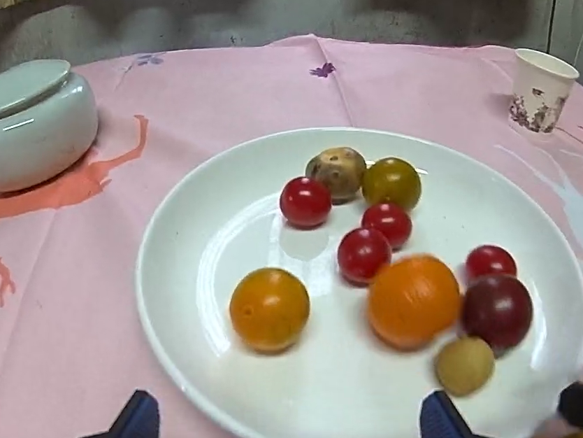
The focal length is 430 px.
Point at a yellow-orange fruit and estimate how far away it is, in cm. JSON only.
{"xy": [269, 311], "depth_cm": 19.3}
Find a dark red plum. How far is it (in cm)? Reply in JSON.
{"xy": [496, 311], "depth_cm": 18.8}
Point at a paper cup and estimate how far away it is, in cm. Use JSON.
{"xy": [544, 97], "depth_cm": 34.5}
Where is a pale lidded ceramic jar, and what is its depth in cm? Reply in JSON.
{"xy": [26, 132], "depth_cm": 28.2}
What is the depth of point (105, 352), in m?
0.213
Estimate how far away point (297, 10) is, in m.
0.852
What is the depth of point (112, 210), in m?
0.288
